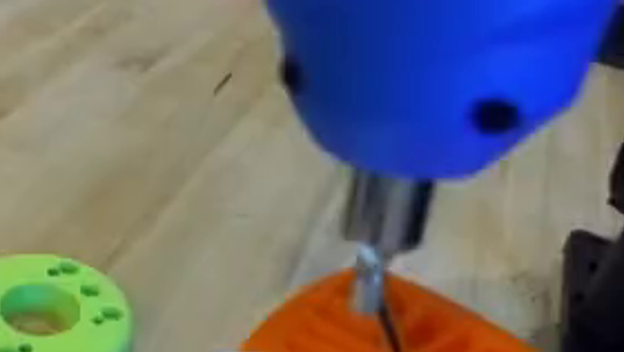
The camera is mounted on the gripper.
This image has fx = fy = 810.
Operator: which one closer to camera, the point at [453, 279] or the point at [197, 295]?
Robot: The point at [197, 295].
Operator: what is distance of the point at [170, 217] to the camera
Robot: Around 49.1 centimetres.
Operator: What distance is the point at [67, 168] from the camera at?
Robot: Around 50.6 centimetres.
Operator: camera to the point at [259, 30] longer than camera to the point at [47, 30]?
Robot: Yes.
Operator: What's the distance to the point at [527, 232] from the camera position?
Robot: Around 59.1 centimetres.
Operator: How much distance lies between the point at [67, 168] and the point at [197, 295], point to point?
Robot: Around 13.8 centimetres.
